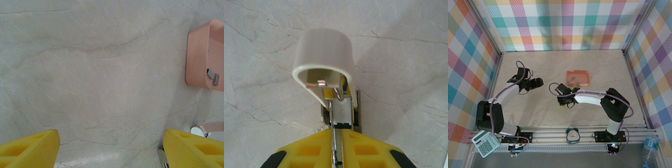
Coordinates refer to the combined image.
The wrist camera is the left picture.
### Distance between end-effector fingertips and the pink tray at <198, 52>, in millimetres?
approx. 247 millimetres

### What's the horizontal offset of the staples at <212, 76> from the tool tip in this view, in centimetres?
23.5 centimetres to the right

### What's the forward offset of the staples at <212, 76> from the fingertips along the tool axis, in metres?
approx. 0.220 metres

